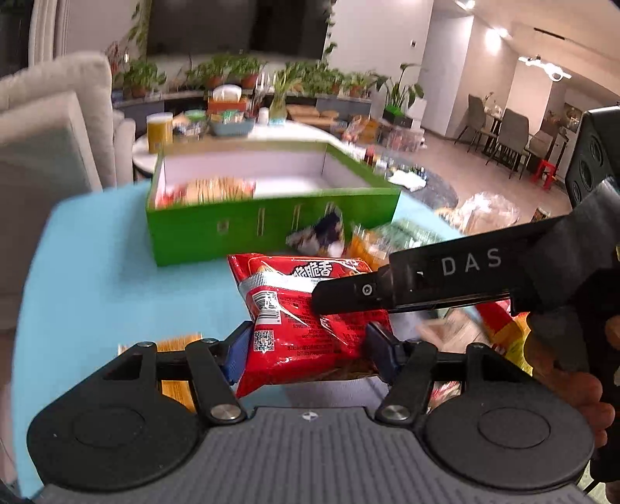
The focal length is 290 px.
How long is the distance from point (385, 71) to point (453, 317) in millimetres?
3374

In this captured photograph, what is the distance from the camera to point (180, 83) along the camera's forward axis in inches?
73.36

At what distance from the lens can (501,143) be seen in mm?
3095

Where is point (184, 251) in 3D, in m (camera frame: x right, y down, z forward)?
(-0.123, -0.008, 0.265)

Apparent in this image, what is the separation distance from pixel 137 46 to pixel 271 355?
2526mm

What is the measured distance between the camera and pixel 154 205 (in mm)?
259

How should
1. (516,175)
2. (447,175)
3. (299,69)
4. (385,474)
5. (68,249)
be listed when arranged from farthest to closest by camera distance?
(516,175) > (447,175) > (299,69) > (68,249) > (385,474)

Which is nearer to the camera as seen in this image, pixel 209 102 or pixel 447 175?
pixel 209 102

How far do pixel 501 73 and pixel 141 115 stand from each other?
5360mm

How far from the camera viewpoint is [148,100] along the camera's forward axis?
1.69 metres

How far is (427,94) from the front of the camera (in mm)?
3628

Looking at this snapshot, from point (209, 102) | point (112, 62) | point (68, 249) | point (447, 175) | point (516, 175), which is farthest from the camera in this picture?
point (516, 175)

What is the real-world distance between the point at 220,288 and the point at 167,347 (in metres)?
0.09

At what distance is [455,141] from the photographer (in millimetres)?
3989

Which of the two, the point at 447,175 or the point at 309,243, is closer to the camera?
the point at 309,243

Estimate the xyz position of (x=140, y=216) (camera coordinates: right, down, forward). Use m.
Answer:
(-0.221, -0.057, 0.330)

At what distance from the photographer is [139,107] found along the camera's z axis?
1681mm

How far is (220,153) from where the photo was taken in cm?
40.7

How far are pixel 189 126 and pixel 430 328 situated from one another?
1043 mm

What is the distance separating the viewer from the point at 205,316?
231 mm

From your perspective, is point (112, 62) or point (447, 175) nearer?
point (112, 62)

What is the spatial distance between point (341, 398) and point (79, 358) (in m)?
0.21

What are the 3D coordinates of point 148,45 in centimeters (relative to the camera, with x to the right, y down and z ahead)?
(-124.6, -165.3, 151.9)
